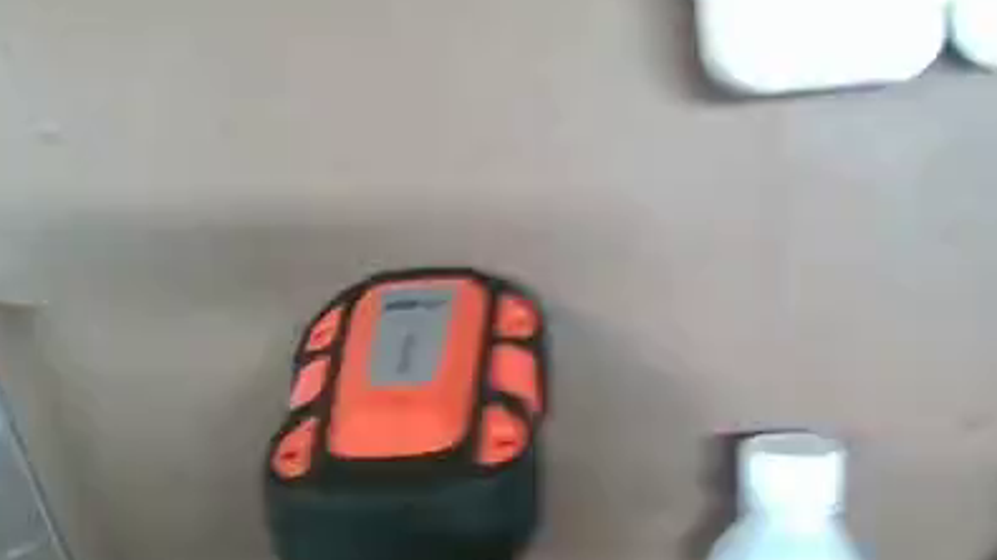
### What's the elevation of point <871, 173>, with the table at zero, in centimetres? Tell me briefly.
Point <871, 173> is 0 cm above the table.

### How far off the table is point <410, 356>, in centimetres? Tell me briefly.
Measured up from the table, point <410, 356> is at 7 cm.

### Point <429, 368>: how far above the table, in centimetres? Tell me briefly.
Measured up from the table, point <429, 368> is at 8 cm.

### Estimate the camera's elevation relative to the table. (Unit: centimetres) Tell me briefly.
The lens's height over the table is 29 cm.

